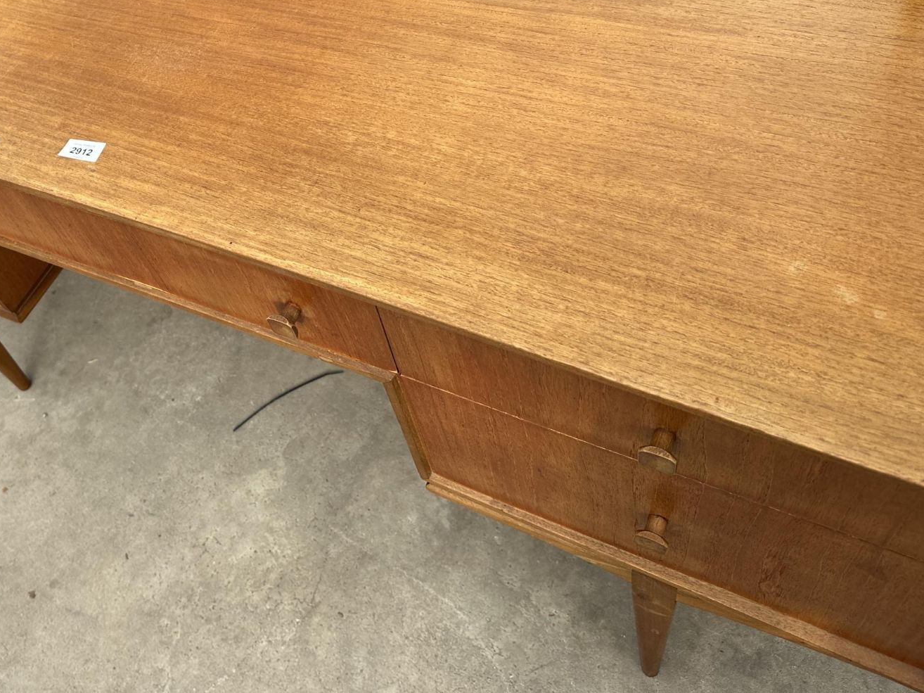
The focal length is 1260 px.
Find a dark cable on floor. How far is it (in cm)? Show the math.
Position in the image: (283, 395)
Opposite edges: (234, 427), (341, 369)
Apparent span = √((341 - 234)² + (427 - 369)²) = 122 px
Actual span ≈ 18.2 cm
Distance = focal length · actual span / apparent span = 1260 · 18.2 / 122 = 188.0 cm
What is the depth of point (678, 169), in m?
1.130
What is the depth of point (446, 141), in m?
1.199
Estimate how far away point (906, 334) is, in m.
1.012
